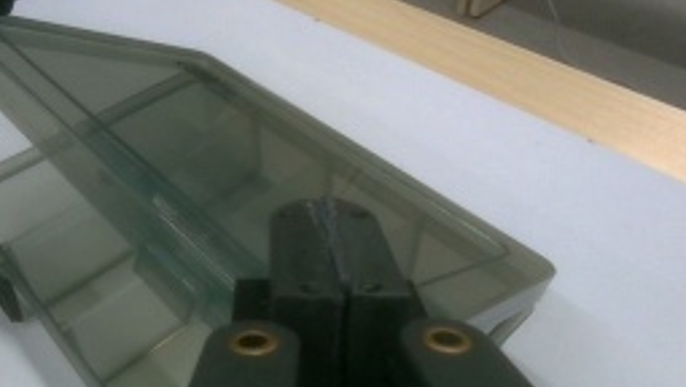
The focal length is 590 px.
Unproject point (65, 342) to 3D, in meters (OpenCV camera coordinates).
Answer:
(-0.107, 0.058, 0.213)

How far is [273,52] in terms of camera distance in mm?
387

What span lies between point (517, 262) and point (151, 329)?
13.9 centimetres

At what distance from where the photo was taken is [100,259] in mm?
240

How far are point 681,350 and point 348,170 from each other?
0.481ft

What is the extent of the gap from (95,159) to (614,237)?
0.232 metres

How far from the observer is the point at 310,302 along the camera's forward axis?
76 millimetres

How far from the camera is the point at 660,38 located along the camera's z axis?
1747mm

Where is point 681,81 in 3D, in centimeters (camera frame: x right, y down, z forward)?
(84.3, -28.0, 159.8)

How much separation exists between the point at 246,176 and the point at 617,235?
0.176 meters

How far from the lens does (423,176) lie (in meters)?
0.308

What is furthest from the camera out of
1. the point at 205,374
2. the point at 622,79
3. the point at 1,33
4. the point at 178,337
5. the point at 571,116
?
the point at 622,79

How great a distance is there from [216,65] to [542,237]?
17.3cm

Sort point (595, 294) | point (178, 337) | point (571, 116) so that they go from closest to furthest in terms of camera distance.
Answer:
1. point (178, 337)
2. point (595, 294)
3. point (571, 116)

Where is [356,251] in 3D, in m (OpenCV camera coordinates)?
(0.002, 0.009, 0.089)

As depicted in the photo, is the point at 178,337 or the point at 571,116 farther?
the point at 571,116

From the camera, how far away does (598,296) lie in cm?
25.9

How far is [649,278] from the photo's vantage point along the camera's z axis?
268 millimetres

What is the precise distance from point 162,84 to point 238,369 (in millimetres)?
216

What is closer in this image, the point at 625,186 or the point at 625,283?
the point at 625,283

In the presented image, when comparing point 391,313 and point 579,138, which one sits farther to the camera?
point 579,138

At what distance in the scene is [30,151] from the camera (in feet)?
0.813

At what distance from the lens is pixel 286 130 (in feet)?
0.830
